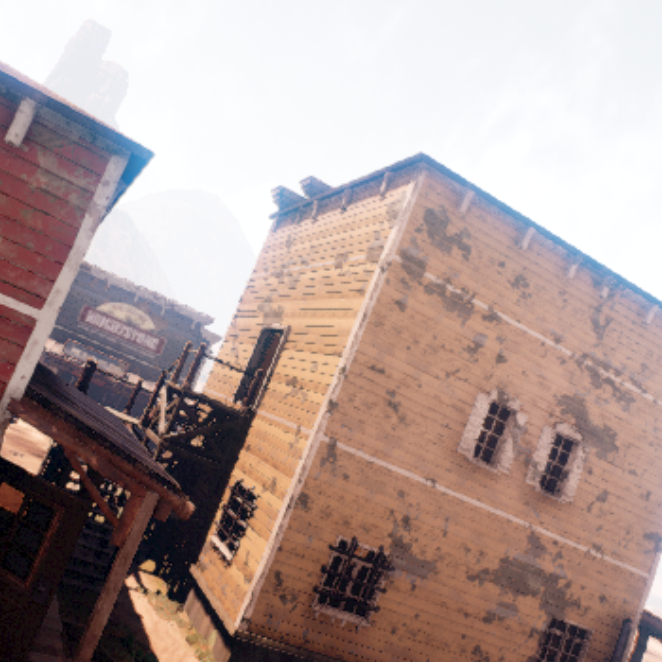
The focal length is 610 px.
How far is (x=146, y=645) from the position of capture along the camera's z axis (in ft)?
36.1

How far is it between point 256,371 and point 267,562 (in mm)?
4951

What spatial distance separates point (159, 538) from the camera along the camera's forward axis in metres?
17.3

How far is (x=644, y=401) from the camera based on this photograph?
1636 cm

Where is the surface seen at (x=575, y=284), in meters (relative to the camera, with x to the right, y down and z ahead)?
(5.48, -1.08, 15.25)

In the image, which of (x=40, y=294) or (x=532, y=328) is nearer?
(x=40, y=294)

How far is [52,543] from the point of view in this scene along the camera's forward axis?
6.75 meters

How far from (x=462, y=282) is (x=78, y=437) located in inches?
374

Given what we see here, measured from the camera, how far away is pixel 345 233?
15.0m

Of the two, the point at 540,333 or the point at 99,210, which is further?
the point at 540,333

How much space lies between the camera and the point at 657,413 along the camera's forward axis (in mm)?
16593

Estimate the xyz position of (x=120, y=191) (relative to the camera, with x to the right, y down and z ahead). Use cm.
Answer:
(-282, -186, 768)

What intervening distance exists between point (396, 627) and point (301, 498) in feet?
12.0

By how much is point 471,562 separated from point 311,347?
5.86 m

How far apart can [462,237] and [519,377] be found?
343 centimetres

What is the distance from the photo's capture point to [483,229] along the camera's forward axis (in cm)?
1398

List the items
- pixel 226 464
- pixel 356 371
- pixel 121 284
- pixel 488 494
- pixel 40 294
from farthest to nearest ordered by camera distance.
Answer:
pixel 121 284 > pixel 226 464 > pixel 488 494 > pixel 356 371 > pixel 40 294

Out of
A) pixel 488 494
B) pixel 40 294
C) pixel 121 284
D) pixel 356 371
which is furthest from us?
pixel 121 284

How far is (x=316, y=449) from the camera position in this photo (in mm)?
12183

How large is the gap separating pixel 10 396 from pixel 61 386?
12.2 ft

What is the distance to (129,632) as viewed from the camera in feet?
37.3

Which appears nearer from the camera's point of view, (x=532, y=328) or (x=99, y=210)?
(x=99, y=210)

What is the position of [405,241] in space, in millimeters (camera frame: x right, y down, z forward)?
(1450, -1872, 13063)
